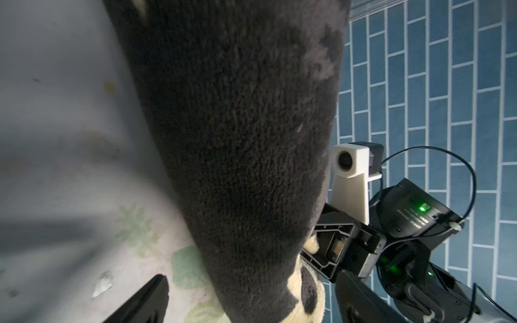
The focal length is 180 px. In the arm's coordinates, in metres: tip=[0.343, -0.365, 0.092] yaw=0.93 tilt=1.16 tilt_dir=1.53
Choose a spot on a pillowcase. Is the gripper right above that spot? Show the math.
Pillowcase: at (237, 140)
Going straight down, the gripper lands at: (252, 268)
Offset right in the image ≈ -0.035 m
Offset up in the image ≈ 0.056 m
Image right, in the arm's axes = (cos(yaw), sin(yaw)) = (cos(0.93), sin(0.93)) = (0.598, 0.802)
Image up, in the arm's axes = (-sin(yaw), cos(yaw)) = (-0.802, 0.598)
Move = offset right × image right + offset up × image up = -0.035 × (0.598, 0.802) + 0.056 × (-0.802, 0.598) = (-0.066, 0.005) m
New position = tip + move = (0.343, -0.365) + (-0.066, 0.005) = (0.277, -0.360) m
Distance to move = √((-0.066)² + 0.005²) = 0.066 m
Lined up (within 0.02 m)? 0.066 ≥ 0.02, so no
